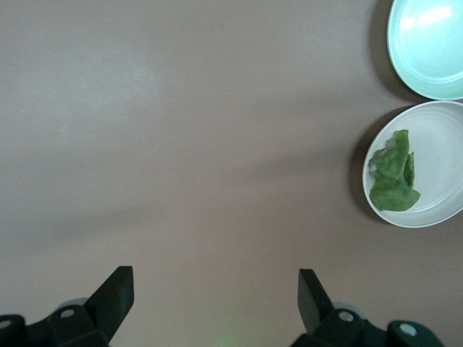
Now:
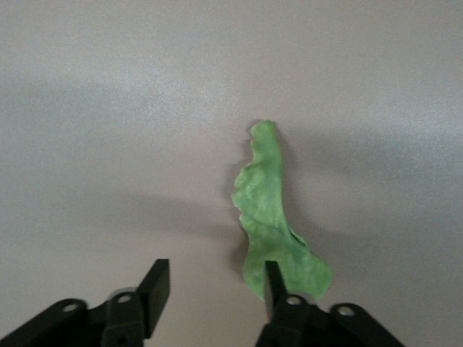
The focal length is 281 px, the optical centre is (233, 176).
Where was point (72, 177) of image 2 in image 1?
[57, 75]
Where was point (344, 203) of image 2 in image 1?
[217, 26]
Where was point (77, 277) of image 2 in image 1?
[87, 141]
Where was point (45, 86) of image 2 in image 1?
[15, 19]
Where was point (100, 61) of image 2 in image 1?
out of view
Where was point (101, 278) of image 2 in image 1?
[101, 135]
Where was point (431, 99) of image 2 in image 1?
out of view
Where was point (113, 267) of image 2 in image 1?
[105, 124]
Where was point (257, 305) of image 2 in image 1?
[197, 111]
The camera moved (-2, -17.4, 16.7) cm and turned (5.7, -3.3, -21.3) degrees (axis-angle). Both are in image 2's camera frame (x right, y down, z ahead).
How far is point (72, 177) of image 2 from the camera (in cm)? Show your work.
Same point in image 1: (57, 75)
Lens distortion: small
Without the rotation = (57, 75) rotated by (-5.7, 3.3, 21.3) degrees = (125, 58)
Parallax in y = 58 - 177 = -119 px
Pixels from centre = 58 - 176 = -118 px
Depth = (focal length * move down - pixels from centre * move ahead) / parallax = (281 * (-17.4) - (-118) * 16.7) / (-119) = (-4889.4 - (-1970.6)) / (-119) = -2918.8 / (-119) = 24.5 cm
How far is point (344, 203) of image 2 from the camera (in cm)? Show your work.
Same point in image 1: (217, 26)
Lens distortion: small
Without the rotation = (217, 26) rotated by (-5.7, 3.3, 21.3) degrees = (281, 66)
Parallax in y = 66 - 203 = -137 px
Pixels from centre = 66 - 176 = -110 px
Depth = (focal length * move down - pixels from centre * move ahead) / parallax = (281 * (-17.4) - (-110) * 16.7) / (-137) = (-4889.4 - (-1837)) / (-137) = -3052.4 / (-137) = 22.3 cm
